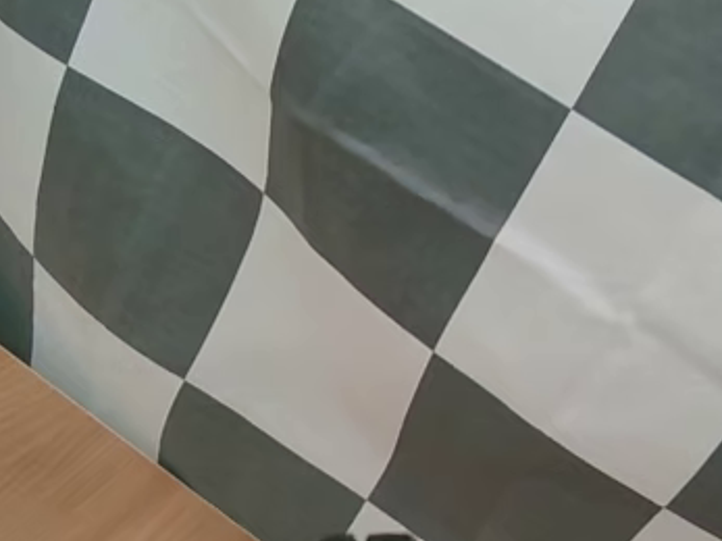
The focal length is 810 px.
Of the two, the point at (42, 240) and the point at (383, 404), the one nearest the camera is the point at (383, 404).
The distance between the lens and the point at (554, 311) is 17 inches.
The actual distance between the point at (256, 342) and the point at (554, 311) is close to 9 inches.
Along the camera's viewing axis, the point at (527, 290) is 17 inches out.
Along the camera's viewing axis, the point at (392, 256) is 19 inches out.
